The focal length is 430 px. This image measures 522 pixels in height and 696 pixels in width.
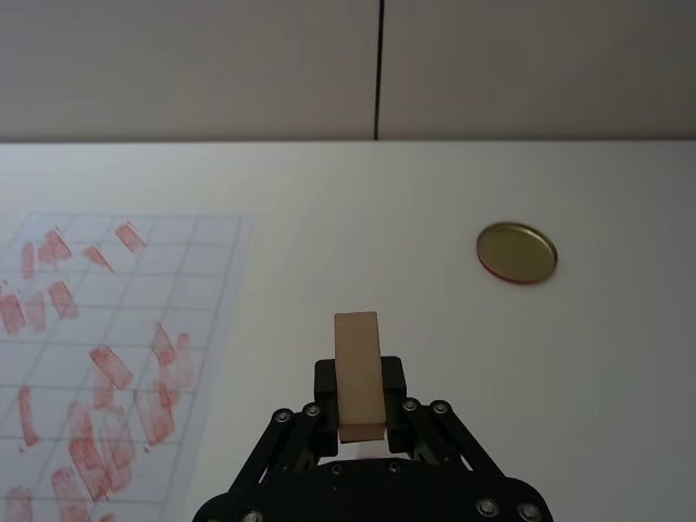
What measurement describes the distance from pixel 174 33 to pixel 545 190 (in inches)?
14.43

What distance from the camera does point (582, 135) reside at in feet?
1.52

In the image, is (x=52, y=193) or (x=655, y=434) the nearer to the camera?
(x=655, y=434)

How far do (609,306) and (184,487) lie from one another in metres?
0.32

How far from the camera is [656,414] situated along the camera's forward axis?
0.27 m

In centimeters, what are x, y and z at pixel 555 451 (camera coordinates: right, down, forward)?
(12.8, 11.7, 26.0)

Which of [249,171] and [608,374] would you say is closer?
[608,374]

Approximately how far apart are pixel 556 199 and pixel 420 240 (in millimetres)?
138

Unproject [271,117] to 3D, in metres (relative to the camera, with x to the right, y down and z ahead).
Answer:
(-0.079, -0.151, 0.449)

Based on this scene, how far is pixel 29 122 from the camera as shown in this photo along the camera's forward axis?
0.45m

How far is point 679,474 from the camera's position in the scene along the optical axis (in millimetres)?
252

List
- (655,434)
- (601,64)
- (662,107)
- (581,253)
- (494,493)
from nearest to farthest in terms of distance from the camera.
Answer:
(494,493)
(655,434)
(581,253)
(601,64)
(662,107)

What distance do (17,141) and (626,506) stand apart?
0.63 meters

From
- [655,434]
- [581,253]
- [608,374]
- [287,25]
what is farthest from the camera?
[287,25]

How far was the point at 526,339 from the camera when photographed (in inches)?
12.09

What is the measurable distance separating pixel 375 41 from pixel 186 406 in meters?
0.34

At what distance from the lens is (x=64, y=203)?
38.7 cm

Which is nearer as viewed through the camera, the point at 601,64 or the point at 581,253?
the point at 581,253

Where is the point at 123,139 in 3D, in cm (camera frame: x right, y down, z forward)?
(-24.5, -13.4, 46.7)

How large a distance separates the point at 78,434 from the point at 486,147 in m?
0.41

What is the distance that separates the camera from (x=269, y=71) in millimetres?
409

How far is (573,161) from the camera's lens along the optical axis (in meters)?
0.42

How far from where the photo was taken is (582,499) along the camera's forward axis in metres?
0.24
